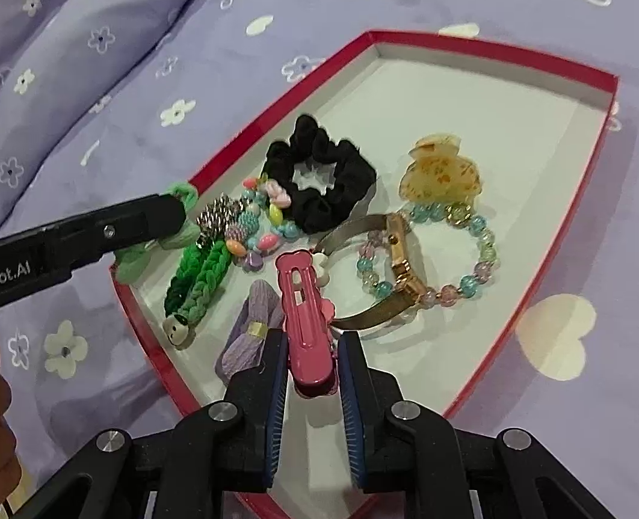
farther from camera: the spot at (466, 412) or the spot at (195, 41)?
the spot at (195, 41)
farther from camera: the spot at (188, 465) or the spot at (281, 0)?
the spot at (281, 0)
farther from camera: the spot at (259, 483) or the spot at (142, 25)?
the spot at (142, 25)
